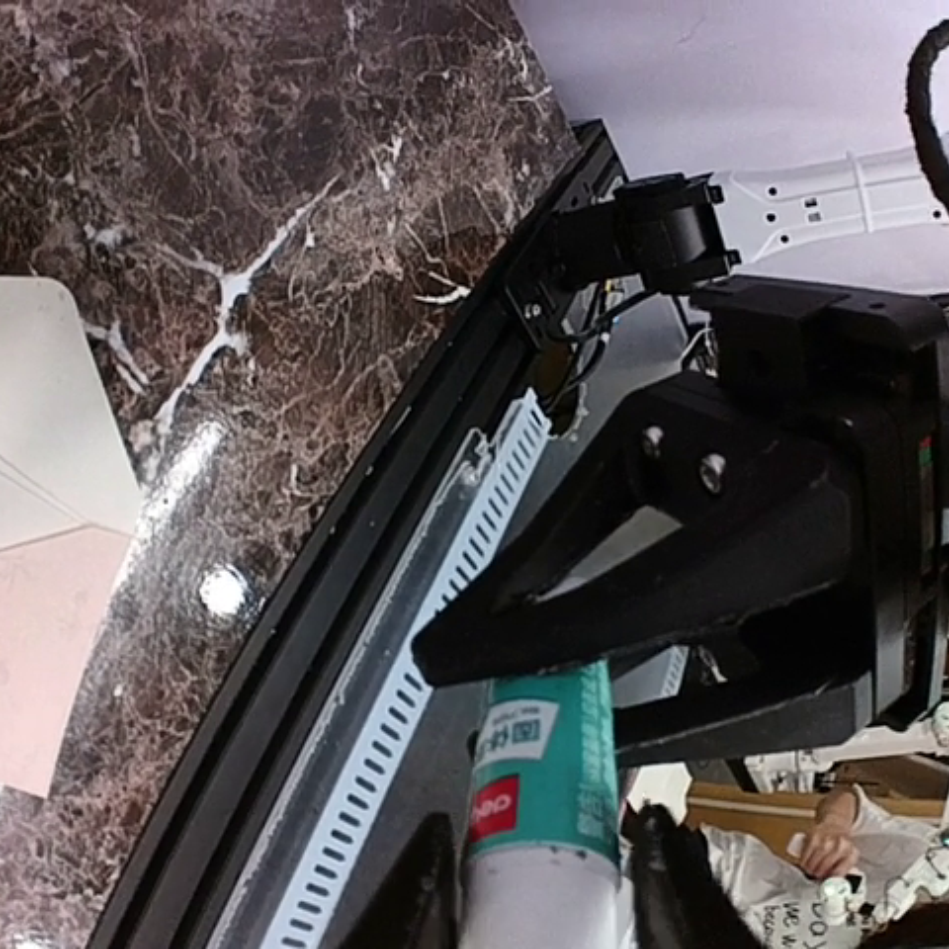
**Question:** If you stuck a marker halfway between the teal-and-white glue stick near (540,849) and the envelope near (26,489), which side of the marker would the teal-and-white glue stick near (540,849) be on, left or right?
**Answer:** right

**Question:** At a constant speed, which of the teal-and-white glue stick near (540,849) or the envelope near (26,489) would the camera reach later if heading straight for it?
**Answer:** the envelope

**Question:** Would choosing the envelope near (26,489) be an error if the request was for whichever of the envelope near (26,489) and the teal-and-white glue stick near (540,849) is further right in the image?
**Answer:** yes

